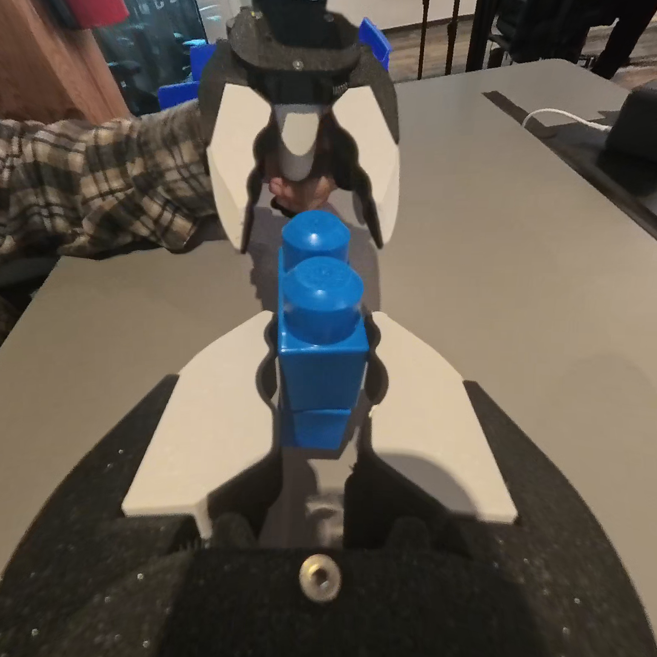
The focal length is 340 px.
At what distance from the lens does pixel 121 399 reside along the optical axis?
0.248 meters

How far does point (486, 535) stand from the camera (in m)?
0.058

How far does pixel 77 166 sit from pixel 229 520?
39.1 cm

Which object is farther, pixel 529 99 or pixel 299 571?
pixel 529 99

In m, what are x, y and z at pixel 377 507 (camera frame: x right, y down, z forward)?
(0.026, 0.098, 0.183)

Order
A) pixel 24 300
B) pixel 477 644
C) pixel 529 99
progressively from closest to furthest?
pixel 477 644
pixel 24 300
pixel 529 99

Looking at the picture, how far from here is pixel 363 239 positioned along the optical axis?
1.138 ft

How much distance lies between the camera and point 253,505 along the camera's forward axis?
0.070 m

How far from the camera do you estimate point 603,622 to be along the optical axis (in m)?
0.048

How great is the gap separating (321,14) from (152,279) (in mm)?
256

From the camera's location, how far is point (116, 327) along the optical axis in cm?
30.0

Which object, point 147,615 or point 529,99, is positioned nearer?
point 147,615

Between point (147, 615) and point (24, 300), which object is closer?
point (147, 615)

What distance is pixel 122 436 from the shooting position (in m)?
0.073

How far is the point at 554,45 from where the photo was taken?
6.221ft

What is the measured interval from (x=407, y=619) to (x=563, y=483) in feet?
0.142

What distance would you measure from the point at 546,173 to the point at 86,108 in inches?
30.82

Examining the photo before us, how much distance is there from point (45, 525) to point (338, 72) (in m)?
0.228

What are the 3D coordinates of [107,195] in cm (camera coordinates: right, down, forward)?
(-21.1, -12.5, 32.8)

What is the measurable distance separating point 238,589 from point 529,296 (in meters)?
0.291

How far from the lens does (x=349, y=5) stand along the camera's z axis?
3976mm

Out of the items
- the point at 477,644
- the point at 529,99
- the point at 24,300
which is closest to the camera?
the point at 477,644

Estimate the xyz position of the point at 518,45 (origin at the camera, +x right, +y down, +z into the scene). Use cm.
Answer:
(103.2, -153.4, 196.2)
